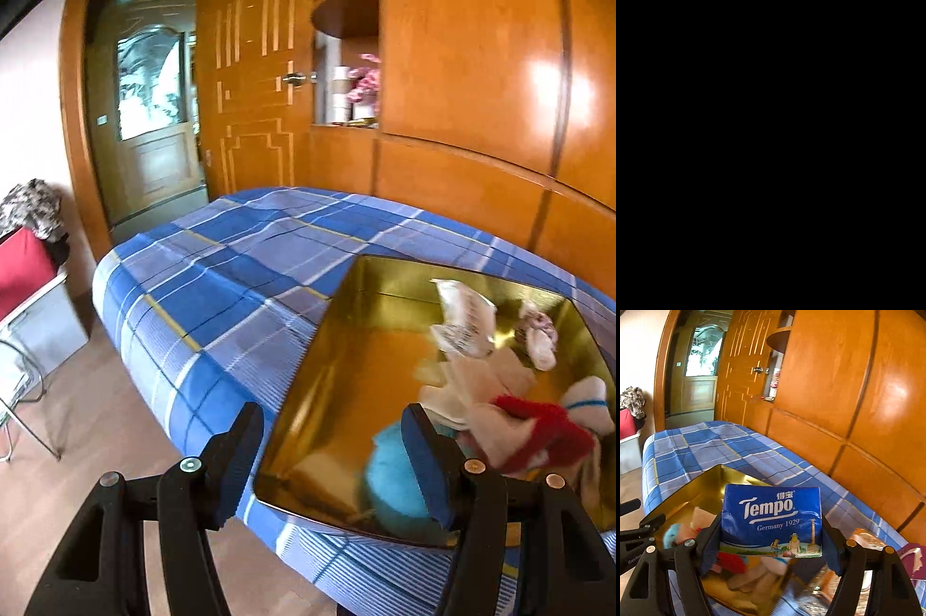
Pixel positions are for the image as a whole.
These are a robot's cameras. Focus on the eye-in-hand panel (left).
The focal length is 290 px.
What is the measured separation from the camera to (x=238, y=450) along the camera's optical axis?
0.08 metres

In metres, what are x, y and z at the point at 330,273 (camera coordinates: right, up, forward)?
(0.030, 0.047, 0.393)

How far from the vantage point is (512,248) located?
1.474ft

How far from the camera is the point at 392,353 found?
273 mm

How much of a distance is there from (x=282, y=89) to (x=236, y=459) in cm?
146.0

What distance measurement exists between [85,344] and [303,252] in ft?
4.03

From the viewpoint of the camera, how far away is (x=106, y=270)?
48.7 cm

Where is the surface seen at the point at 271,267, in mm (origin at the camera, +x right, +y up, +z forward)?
(-52, 58, 409)

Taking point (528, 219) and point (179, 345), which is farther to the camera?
point (528, 219)

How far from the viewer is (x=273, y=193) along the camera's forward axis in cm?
71.6

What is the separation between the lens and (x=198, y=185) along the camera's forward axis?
3.33 metres

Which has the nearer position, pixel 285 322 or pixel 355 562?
pixel 355 562

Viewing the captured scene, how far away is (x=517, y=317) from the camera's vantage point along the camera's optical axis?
0.938 ft

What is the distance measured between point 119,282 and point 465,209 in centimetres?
68.9

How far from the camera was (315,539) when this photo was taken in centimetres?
15.3

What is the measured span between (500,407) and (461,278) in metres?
0.20

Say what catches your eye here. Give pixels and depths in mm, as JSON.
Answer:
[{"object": "shiny gold metal tray", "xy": [333, 379], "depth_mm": 251}, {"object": "blue plaid bedsheet", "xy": [221, 284], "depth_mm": 377}]

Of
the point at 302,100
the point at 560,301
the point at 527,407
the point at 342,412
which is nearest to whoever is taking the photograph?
the point at 527,407
